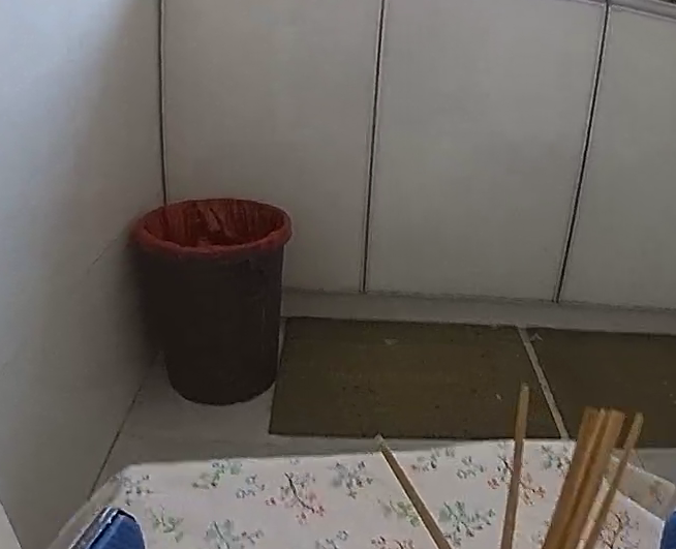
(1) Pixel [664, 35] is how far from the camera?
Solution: Roughly 102.4 cm.
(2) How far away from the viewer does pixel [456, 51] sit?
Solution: Roughly 107.2 cm.
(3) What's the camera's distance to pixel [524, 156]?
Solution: Roughly 115.0 cm.
